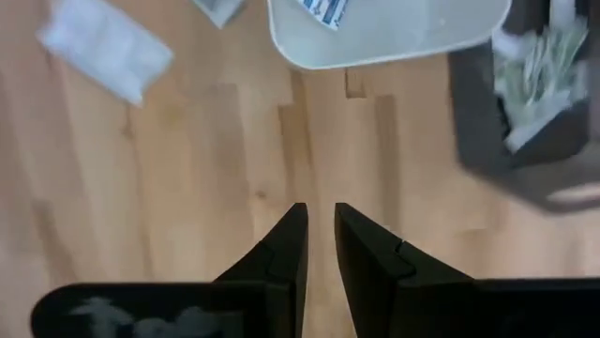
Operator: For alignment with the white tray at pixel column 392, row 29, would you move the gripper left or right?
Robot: right
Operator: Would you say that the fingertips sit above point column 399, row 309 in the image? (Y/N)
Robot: Y
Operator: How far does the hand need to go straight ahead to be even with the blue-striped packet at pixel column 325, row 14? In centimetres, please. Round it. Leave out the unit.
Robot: 16
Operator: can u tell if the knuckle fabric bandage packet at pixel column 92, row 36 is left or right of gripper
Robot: left
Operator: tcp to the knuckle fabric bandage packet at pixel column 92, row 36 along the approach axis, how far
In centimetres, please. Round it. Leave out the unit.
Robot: 15
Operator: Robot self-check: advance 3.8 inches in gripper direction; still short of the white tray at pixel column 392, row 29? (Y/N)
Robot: Y
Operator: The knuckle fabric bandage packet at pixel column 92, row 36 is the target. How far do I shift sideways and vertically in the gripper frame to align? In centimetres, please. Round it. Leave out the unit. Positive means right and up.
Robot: -17, 7
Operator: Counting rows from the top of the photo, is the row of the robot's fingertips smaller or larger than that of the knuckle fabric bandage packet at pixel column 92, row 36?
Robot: larger
